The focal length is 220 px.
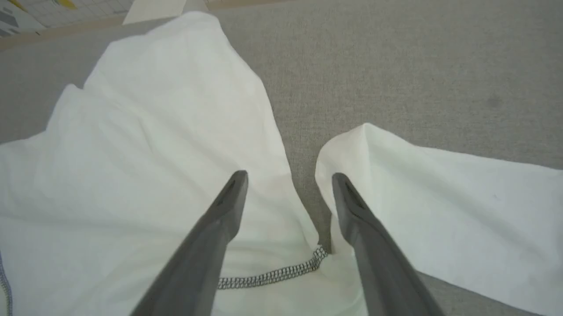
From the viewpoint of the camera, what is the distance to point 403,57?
0.669 feet

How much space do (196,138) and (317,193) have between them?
108 millimetres

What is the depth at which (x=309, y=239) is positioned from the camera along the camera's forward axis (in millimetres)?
157

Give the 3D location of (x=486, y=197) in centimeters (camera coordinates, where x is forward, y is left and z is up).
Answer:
(15.2, -14.8, -2.9)

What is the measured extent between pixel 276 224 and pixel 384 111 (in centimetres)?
13.1

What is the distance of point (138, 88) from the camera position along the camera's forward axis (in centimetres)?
18.9

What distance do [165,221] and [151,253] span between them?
0.02 meters

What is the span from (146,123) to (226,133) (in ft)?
0.23

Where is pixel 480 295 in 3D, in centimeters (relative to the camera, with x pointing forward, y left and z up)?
(13.8, -13.3, -9.3)

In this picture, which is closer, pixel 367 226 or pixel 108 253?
pixel 367 226

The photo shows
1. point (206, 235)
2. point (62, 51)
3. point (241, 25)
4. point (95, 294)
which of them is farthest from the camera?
point (62, 51)

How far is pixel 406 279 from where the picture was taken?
6.0 cm

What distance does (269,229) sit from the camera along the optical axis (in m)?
0.16

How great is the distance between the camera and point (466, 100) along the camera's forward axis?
0.18 metres

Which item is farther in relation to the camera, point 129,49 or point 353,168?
point 129,49

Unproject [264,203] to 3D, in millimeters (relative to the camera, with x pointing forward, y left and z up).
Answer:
(167, 13, -36)

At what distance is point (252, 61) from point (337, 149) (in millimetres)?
133

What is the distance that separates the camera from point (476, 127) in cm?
17.3

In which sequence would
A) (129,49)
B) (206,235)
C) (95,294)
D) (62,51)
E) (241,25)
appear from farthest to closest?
(62,51) → (241,25) → (129,49) → (95,294) → (206,235)

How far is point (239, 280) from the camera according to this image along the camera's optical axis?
0.15 m

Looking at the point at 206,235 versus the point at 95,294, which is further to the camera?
the point at 95,294

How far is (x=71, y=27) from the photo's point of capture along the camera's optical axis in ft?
2.91

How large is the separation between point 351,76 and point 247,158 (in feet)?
0.40
